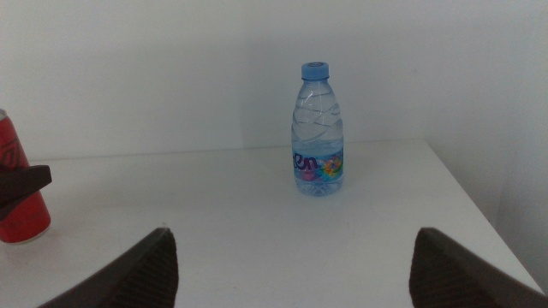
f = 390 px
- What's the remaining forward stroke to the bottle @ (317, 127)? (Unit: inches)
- 13.6 in
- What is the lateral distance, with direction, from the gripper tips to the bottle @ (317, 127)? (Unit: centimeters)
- 4.4 cm to the right
